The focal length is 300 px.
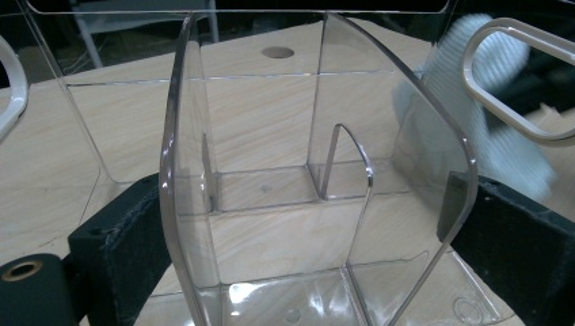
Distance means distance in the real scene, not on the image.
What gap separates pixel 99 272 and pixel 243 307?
5.22 inches

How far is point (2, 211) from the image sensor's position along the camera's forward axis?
21.3cm

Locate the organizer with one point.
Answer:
(271,136)

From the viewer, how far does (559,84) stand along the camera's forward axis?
0.166 meters

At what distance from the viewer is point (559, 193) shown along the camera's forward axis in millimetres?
246

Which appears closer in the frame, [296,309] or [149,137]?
[296,309]

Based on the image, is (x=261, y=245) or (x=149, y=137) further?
(x=149, y=137)

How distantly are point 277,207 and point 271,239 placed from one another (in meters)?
0.028

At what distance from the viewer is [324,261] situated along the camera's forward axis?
0.194 meters

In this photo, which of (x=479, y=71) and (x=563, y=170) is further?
(x=563, y=170)

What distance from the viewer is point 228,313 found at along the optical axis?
168mm

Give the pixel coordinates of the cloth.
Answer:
(501, 136)

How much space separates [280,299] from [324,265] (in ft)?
0.117

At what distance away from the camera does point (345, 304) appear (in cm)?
17.4

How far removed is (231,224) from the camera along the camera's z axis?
212mm

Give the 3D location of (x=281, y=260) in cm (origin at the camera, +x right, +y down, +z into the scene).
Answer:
(-0.4, 6.4, 19.5)

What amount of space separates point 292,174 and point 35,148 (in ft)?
0.771

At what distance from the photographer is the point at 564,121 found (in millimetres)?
329

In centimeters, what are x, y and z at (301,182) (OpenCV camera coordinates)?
(1.2, 1.6, 24.5)
